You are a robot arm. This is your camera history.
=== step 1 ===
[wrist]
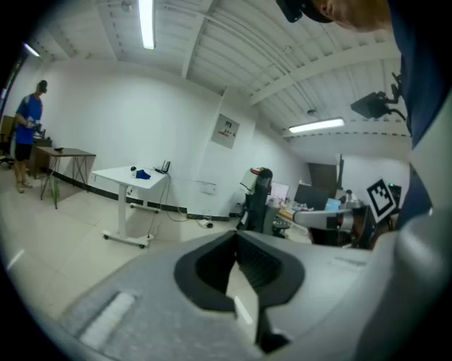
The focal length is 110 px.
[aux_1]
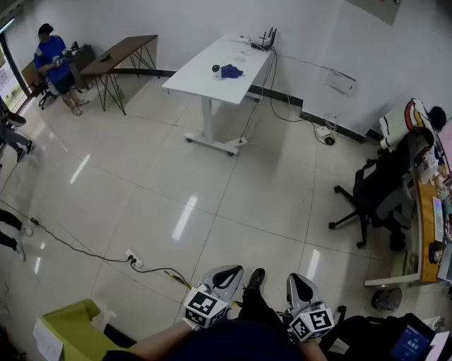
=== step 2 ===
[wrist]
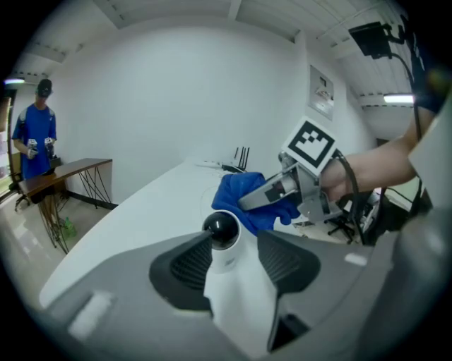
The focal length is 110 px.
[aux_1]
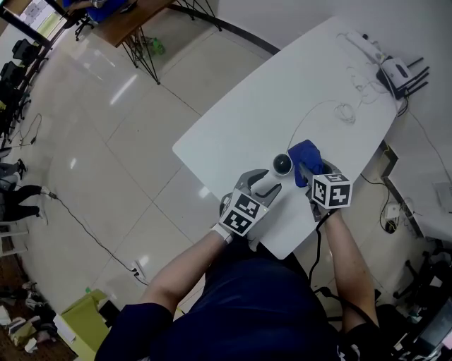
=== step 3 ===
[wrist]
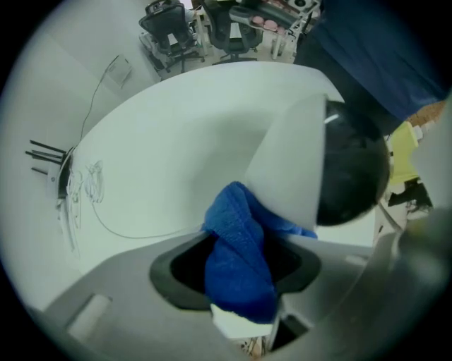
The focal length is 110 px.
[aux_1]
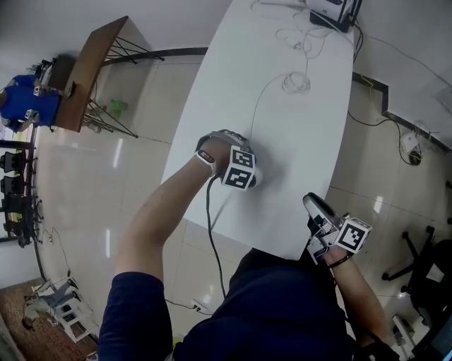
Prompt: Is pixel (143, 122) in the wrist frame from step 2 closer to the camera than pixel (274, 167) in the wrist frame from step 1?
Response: Yes

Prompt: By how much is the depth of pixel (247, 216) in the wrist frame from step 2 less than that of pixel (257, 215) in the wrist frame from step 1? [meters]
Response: 0.93 m

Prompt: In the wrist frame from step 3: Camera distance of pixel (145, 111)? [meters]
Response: 0.16 m

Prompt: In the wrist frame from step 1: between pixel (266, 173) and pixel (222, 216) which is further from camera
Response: Pixel (222, 216)

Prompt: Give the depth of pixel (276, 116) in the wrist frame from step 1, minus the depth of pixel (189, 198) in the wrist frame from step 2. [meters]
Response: 1.92 m

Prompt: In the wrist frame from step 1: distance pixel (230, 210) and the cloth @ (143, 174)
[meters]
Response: 1.72 m

